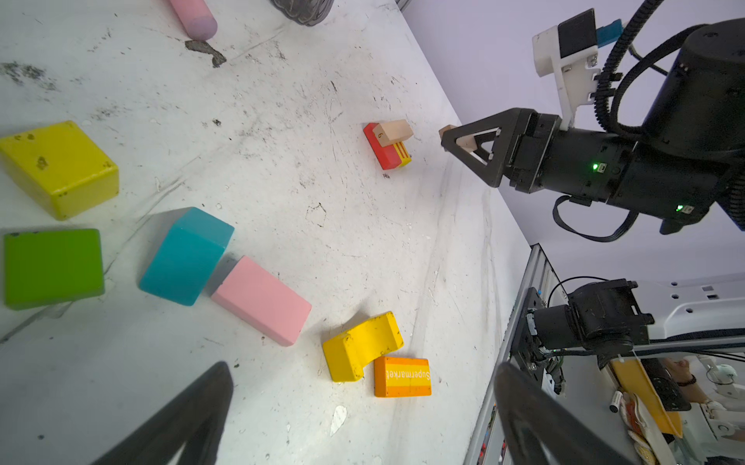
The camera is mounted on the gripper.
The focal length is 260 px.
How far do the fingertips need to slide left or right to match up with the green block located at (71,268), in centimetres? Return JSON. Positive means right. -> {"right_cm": -13.8}
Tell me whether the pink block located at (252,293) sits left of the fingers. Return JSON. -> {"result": true}
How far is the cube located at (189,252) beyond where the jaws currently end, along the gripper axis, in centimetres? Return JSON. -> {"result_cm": 7.0}
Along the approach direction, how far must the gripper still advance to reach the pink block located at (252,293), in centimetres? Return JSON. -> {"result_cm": 7.6}
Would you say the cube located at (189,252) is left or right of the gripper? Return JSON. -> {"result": "left"}
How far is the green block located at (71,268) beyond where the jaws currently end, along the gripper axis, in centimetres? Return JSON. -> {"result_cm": 4.3}
